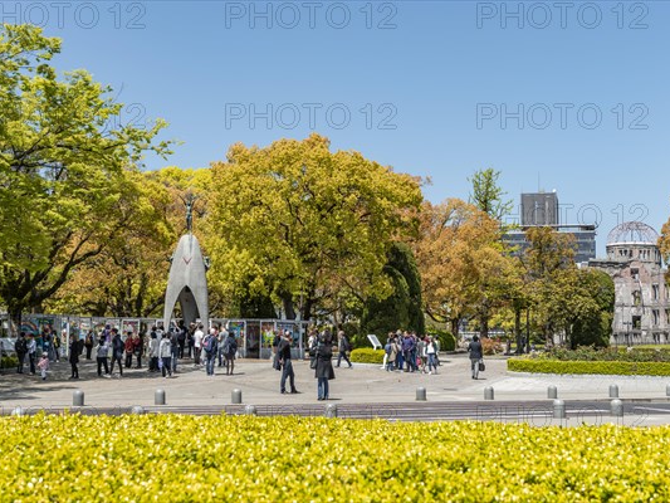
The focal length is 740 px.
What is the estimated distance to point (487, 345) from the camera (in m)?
54.9

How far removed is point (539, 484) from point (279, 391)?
17.8 meters

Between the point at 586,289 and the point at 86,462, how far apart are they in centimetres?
4129

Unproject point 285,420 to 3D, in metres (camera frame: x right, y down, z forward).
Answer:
(-0.60, 2.07, 9.08)

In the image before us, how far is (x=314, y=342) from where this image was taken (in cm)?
2788

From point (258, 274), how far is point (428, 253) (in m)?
16.3

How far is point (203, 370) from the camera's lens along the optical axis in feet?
102

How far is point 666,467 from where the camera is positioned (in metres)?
6.57

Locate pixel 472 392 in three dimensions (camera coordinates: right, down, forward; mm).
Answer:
(4545, 4690, 24485)

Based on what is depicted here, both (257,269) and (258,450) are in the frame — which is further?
(257,269)

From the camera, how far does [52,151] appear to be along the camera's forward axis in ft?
86.0

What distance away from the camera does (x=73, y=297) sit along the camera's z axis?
4668cm

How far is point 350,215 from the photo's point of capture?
132 feet

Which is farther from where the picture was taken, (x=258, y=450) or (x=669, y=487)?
(x=258, y=450)

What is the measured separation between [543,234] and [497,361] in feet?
35.5

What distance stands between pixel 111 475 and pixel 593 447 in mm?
4601

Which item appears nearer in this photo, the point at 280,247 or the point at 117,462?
the point at 117,462

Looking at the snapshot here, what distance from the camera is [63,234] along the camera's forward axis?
34008 millimetres

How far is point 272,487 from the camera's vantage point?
5.96 meters

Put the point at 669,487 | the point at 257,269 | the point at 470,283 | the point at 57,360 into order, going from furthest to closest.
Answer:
the point at 470,283 → the point at 257,269 → the point at 57,360 → the point at 669,487

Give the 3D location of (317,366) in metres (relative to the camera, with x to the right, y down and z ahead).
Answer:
(-0.48, 3.17, 20.43)

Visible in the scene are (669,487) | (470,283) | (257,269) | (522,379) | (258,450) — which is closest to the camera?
(669,487)

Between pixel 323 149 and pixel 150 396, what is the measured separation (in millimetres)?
22350
